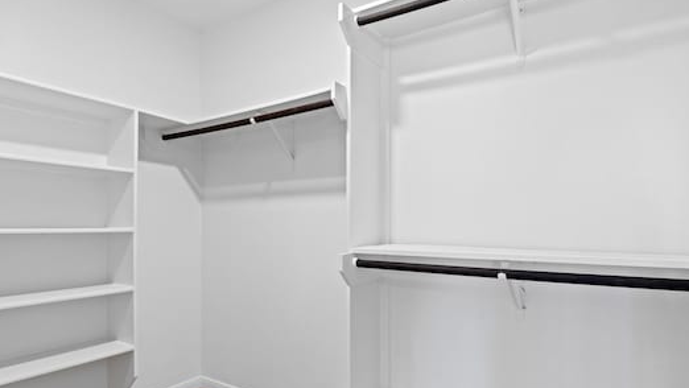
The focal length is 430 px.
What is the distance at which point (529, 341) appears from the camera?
1.67 meters

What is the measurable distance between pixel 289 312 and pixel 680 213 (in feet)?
6.19

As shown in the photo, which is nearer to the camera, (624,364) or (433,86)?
(624,364)

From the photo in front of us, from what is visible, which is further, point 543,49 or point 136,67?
point 136,67

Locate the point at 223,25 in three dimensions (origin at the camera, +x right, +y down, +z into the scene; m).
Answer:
(-0.80, -1.11, 2.87)

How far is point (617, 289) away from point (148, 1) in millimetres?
2862

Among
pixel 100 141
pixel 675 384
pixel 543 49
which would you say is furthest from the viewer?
pixel 100 141

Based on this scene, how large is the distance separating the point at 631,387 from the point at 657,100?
3.31ft

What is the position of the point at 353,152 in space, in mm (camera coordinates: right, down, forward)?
(37, -175, 1817)

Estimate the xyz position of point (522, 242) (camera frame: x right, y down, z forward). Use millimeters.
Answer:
(708, 193, 1693)

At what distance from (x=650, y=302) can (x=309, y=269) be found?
1570mm

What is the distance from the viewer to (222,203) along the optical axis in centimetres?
281

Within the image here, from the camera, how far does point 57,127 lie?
2214mm

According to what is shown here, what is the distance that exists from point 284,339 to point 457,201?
1.33 m

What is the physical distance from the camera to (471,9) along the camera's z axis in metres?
1.77

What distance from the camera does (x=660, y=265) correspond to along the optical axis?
1.22 metres

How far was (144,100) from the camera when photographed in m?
2.63

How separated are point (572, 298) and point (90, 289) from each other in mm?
2242

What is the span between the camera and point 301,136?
244 cm

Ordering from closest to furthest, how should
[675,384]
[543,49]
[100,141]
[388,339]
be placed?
[675,384], [543,49], [388,339], [100,141]

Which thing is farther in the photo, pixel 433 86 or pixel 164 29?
pixel 164 29

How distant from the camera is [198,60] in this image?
2988 mm

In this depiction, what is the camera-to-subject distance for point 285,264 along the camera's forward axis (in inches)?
98.3
